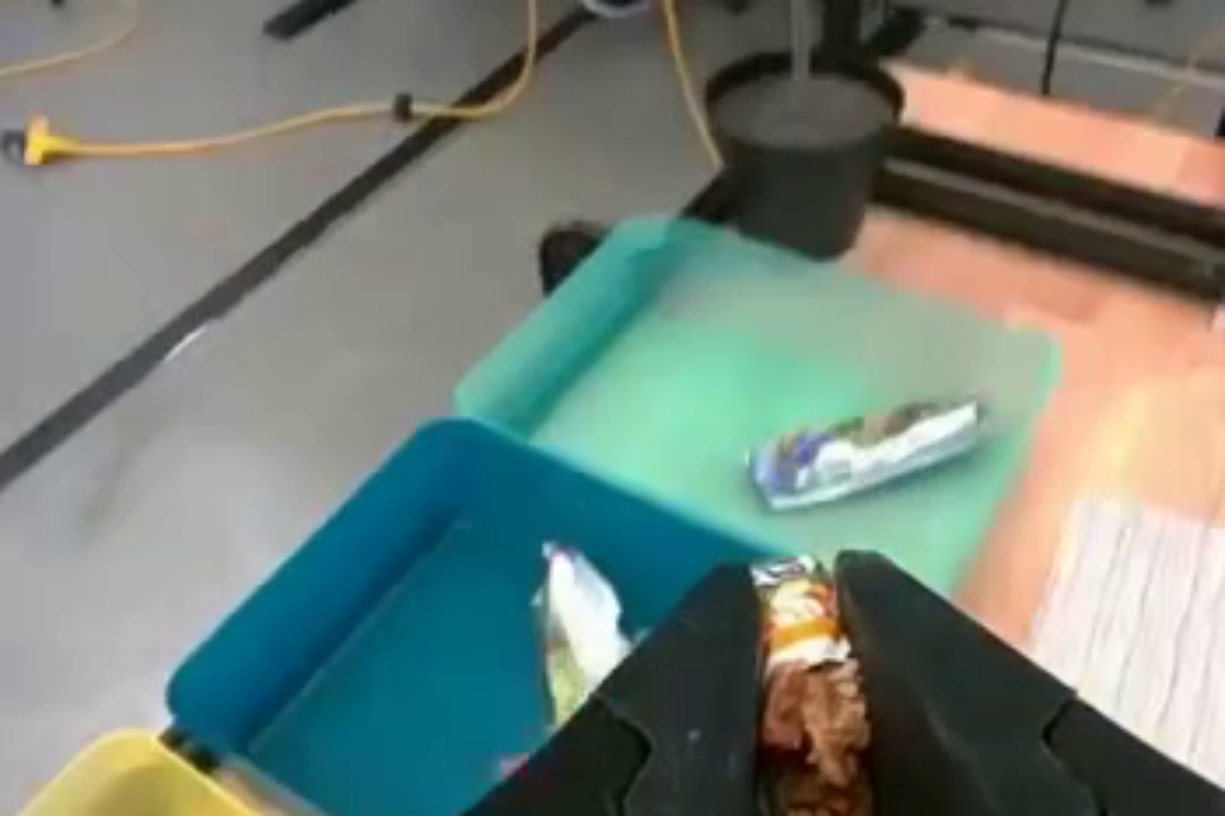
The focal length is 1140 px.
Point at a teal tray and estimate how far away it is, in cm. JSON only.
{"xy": [705, 344], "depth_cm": 67.3}
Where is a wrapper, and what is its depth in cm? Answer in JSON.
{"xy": [831, 460], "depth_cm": 58.0}
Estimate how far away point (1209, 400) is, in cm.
62.2
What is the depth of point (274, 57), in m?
2.83
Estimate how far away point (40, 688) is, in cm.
155.0
